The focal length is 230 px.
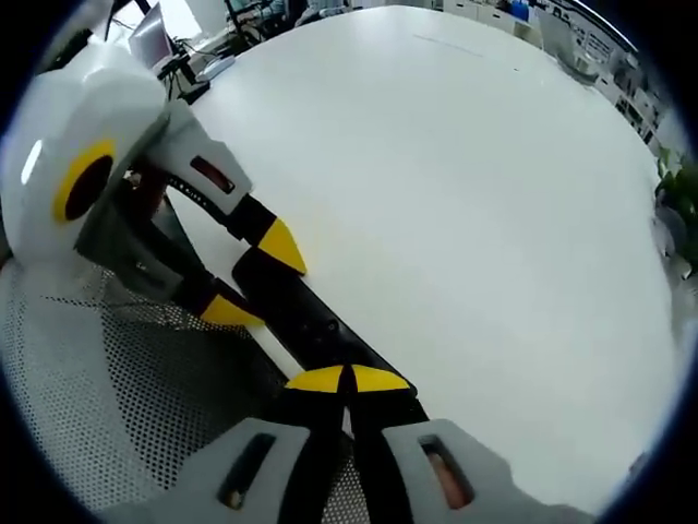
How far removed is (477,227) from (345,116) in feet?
0.58

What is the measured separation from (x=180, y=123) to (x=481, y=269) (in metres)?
0.20

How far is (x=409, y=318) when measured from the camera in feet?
0.47

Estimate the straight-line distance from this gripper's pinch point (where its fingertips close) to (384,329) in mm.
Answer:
23

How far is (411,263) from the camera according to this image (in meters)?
0.15

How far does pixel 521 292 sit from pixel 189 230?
0.30 m

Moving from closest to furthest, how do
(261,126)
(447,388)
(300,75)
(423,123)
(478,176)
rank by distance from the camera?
(447,388)
(478,176)
(423,123)
(261,126)
(300,75)

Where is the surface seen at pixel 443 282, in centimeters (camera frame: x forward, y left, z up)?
(14.6, -6.4, -1.3)

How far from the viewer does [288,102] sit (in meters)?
0.24

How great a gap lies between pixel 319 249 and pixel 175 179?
10.9cm

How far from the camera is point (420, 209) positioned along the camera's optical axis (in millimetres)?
165

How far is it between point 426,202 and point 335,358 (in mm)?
130

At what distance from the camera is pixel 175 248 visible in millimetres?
103

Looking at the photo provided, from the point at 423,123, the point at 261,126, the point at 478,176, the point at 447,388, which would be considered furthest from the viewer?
the point at 261,126

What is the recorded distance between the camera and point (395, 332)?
0.460 feet

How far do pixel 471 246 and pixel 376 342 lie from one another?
9.6 centimetres

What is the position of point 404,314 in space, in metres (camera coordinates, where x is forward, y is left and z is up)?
(0.143, -0.036, -0.034)

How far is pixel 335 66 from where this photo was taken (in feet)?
0.88

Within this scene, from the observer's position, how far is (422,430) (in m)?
0.05

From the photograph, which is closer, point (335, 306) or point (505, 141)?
point (335, 306)

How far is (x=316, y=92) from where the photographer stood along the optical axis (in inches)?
9.51

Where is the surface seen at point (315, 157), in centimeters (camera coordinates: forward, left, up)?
(19.7, 3.0, 9.7)

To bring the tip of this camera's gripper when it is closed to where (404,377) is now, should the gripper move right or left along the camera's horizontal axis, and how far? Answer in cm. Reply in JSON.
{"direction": "right", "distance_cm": 2.4}

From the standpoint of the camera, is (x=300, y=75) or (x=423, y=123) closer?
(x=423, y=123)

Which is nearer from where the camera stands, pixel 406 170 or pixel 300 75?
pixel 406 170

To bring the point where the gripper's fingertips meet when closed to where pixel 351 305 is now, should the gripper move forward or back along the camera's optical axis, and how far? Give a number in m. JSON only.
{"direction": "forward", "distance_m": 0.022}

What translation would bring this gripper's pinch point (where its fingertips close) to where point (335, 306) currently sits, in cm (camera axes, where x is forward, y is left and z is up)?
(2.4, 2.0, 2.6)
